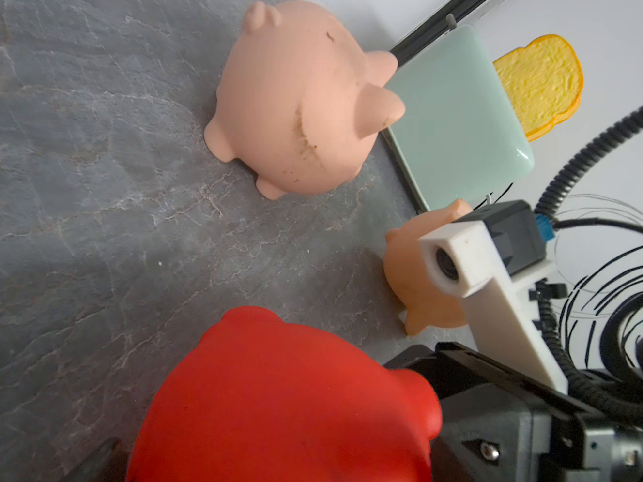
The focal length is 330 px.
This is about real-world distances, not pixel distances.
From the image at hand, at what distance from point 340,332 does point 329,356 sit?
176 mm

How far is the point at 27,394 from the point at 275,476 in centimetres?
9.6

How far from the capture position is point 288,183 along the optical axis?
0.229 metres

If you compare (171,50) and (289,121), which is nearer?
(289,121)

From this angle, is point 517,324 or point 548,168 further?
point 548,168

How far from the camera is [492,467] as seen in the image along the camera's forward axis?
144mm

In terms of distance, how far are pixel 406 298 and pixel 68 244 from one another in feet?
1.025

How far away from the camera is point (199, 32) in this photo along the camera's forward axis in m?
0.262

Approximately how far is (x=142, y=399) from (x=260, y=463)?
8.4 cm

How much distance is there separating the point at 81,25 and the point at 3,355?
0.170m

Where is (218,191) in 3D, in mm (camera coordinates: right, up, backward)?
(-71, 31, -213)

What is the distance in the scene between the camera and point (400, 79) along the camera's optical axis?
1.762 ft

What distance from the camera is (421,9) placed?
2.221ft

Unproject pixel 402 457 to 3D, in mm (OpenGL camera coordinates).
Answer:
(21, -55, -88)

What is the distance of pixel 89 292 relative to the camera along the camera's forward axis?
12.7cm

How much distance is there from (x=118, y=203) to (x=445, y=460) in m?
0.166

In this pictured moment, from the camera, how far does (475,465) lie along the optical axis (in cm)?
8.0

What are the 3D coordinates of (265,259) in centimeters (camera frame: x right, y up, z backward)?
(-4.1, -1.3, -22.9)

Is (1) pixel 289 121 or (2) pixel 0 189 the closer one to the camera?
(2) pixel 0 189

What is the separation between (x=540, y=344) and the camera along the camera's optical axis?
16.8 cm

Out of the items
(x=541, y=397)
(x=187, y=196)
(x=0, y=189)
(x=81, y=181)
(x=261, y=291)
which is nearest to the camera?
(x=0, y=189)

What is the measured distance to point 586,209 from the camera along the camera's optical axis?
628 mm

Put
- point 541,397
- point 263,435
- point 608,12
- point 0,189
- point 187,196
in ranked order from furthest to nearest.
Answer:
point 608,12, point 187,196, point 541,397, point 0,189, point 263,435
